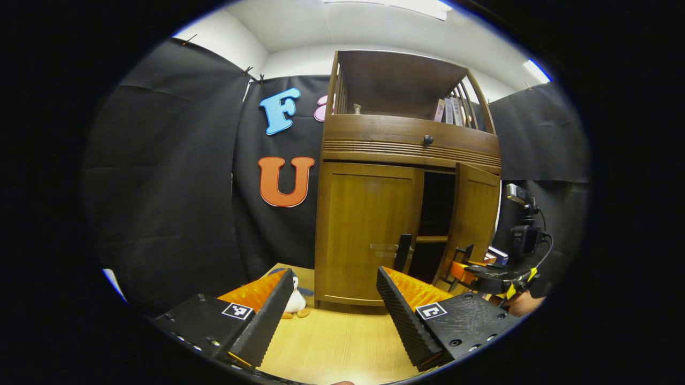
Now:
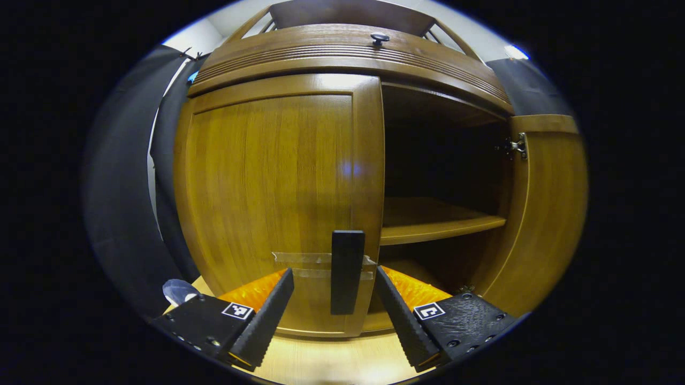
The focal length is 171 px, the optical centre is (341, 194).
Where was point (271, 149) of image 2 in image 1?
[379, 201]
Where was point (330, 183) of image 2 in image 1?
[400, 216]
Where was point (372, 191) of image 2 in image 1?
[415, 220]
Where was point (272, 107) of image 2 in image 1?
[380, 183]
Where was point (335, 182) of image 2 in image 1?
[402, 216]
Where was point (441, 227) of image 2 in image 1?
[444, 238]
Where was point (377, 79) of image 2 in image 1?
[423, 171]
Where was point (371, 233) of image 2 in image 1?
[412, 237]
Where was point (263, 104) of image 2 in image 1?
[376, 180]
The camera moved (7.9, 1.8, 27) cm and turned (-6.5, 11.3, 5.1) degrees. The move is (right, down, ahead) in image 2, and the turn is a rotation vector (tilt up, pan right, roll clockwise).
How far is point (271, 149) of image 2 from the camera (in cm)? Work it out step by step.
In image 1: (379, 201)
Lens distortion: too large to triangulate
Depth ≈ 15.5 cm
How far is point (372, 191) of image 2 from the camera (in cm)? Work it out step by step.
In image 1: (415, 220)
Lens distortion: small
With the camera's turn undone = (415, 220) rotated by (6.5, -11.3, -5.1) degrees = (378, 195)
Shift in x = 378 − 372 = 6 px, too small to triangulate
Depth ≈ 17.6 cm
